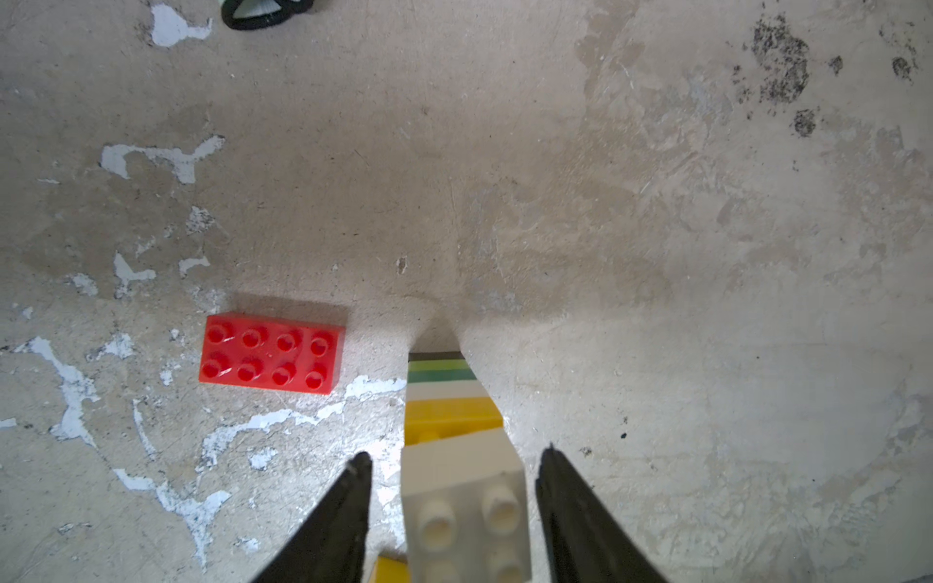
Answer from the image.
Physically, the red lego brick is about 0.066 meters in length.
